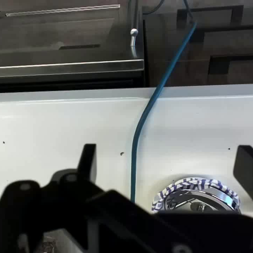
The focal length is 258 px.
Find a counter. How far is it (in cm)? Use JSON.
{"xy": [65, 130], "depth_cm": 42.9}
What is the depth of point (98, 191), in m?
0.105
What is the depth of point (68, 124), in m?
0.423
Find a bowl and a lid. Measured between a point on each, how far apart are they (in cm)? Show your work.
Bowl: pixel (195, 182), depth ≈ 41.9 cm
Lid: pixel (202, 199), depth ≈ 41.6 cm
Difference across the image ≈ 2.9 cm
Depth difference = 41.9 − 41.6 = 0.3 cm
Distance = √(difference across the image² + depth difference²) = √(2.9² + 0.3²) = 2.9 cm
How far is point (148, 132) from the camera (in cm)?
41.8
